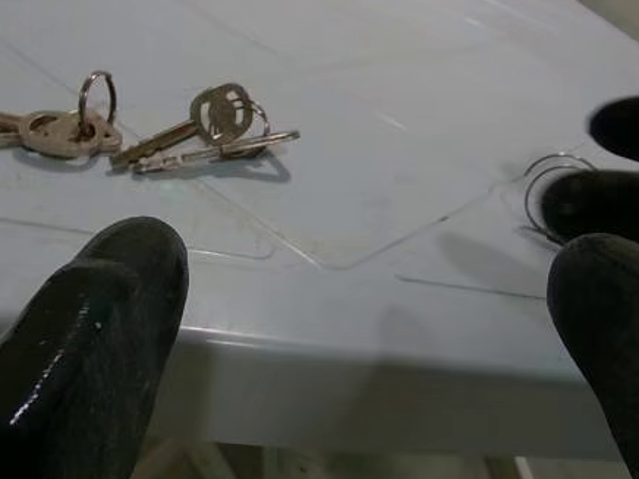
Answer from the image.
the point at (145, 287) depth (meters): 0.08
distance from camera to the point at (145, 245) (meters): 0.09
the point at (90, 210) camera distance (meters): 0.16
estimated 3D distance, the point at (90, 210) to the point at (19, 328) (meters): 0.10
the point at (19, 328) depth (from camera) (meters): 0.07
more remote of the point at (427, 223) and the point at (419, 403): point at (427, 223)
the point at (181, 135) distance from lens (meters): 0.20
